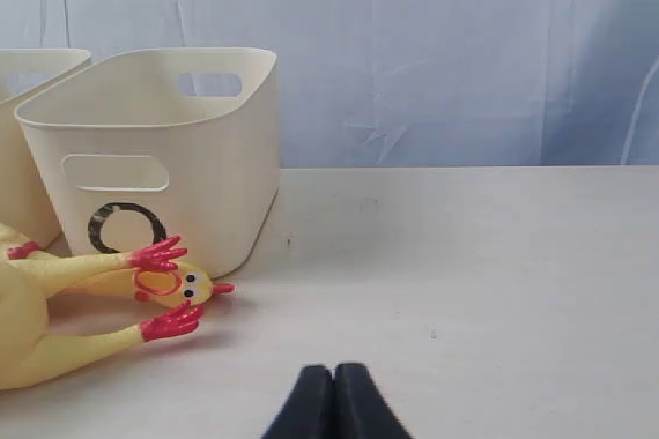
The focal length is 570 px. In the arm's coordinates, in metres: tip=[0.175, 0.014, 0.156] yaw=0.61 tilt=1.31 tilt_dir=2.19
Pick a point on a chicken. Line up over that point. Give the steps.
Chicken: at (35, 318)
Where the gripper would land: below the picture
Gap right in the picture ≈ -0.194 m
Gap up in the picture ≈ 0.201 m
Picture right, in the arm's axes = (cos(yaw), sin(yaw)) = (cos(0.61), sin(0.61)) = (0.820, 0.573)
Picture up, in the arm's axes = (-sin(yaw), cos(yaw)) = (-0.573, 0.820)
Move = gap right × picture right + gap up × picture up = -0.194 × (0.820, 0.573) + 0.201 × (-0.573, 0.820) = (-0.274, 0.054) m
Target = tip + move = (0.175, 0.014) + (-0.274, 0.054) = (-0.099, 0.068) m
Distance to move = √((-0.274)² + 0.054²) = 0.279 m
Already lined up (within 0.02 m)? 0.279 ≥ 0.02, so no
